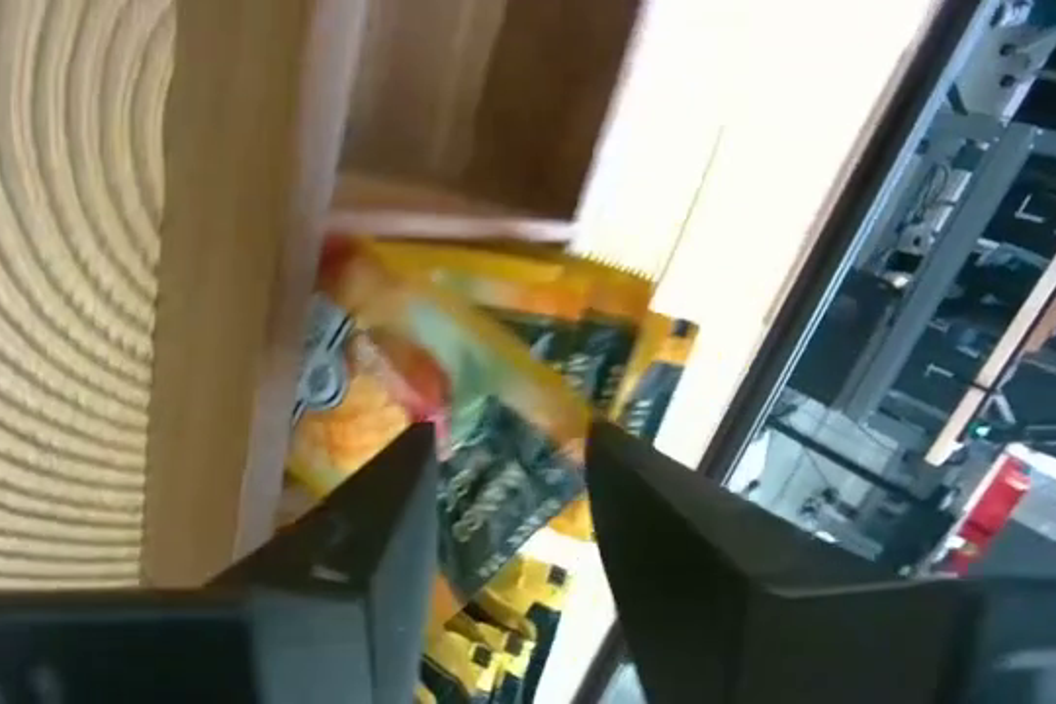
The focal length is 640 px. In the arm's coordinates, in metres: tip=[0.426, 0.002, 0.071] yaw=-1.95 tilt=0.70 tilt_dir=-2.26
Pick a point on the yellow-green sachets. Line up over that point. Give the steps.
Yellow-green sachets: at (517, 419)
Where the gripper would land: (519, 453)
Gap right in the image ≈ 0.001 m
Gap up in the image ≈ 0.005 m
Image right, in the arm's axes = (cos(yaw), sin(yaw)) = (cos(-1.95), sin(-1.95)) = (-0.370, -0.929)
Image up, in the arm's axes = (-sin(yaw), cos(yaw)) = (0.929, -0.370)
Move = gap right * image right + gap up * image up = 0.001 * (-0.370, -0.929) + 0.005 * (0.929, -0.370) = (0.004, -0.003) m
Goal = tip + move = (0.426, 0.002) + (0.004, -0.003) = (0.430, -0.001) m
Length of the move = sqrt(0.004^2 + (-0.003)^2) = 0.005 m
Lined up before moving (within 0.02 m)? 0.005 < 0.02, so yes
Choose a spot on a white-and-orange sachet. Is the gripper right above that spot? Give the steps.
White-and-orange sachet: at (354, 399)
Where the gripper would land: (519, 453)
Gap right in the image ≈ -0.017 m
Gap up in the image ≈ 0.004 m
Image right, in the arm's axes = (cos(yaw), sin(yaw)) = (cos(-1.95), sin(-1.95)) = (-0.370, -0.929)
Image up, in the arm's axes = (-sin(yaw), cos(yaw)) = (0.929, -0.370)
Move = gap right * image right + gap up * image up = -0.017 * (-0.370, -0.929) + 0.004 * (0.929, -0.370) = (0.010, 0.014) m
Goal = tip + move = (0.426, 0.002) + (0.010, 0.014) = (0.436, 0.016) m
Length of the move = sqrt(0.010^2 + 0.014^2) = 0.017 m
Lined up (within 0.02 m)? 0.017 < 0.02, so yes
